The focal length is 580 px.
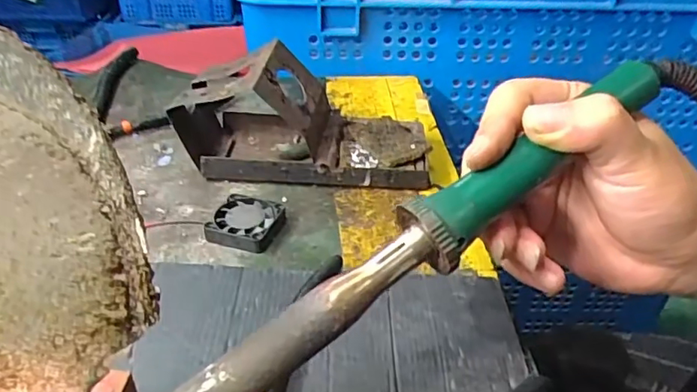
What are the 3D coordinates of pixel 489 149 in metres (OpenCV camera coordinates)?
(0.055, -0.018, 0.228)

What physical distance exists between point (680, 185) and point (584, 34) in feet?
1.251

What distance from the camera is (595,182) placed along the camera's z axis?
244 millimetres

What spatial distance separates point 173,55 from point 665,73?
1.694 metres

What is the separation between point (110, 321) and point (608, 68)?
0.545 m

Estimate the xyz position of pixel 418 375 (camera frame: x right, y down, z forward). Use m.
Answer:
(0.034, 0.087, 0.281)

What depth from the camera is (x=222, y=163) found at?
1.331 ft

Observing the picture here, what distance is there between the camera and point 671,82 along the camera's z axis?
25.5cm

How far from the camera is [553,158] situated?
0.765ft

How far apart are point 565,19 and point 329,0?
22.7 cm

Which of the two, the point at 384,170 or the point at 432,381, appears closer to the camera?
the point at 432,381

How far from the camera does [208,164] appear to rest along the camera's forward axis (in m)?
0.407

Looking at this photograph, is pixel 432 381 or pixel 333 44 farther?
pixel 333 44

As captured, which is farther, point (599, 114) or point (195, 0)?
point (195, 0)

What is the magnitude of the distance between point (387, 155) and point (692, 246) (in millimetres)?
211

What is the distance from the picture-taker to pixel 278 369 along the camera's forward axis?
207mm

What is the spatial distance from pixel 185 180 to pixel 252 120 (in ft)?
0.259

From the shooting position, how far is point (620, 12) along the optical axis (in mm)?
553

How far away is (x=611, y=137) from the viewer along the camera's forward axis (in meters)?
0.223

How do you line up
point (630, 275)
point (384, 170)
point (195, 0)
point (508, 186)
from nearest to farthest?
point (508, 186), point (630, 275), point (384, 170), point (195, 0)

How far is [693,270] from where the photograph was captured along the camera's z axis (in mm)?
259

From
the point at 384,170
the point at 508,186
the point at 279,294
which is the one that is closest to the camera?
the point at 508,186

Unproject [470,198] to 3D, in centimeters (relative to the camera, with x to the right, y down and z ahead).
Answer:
(4.8, 0.1, 22.9)
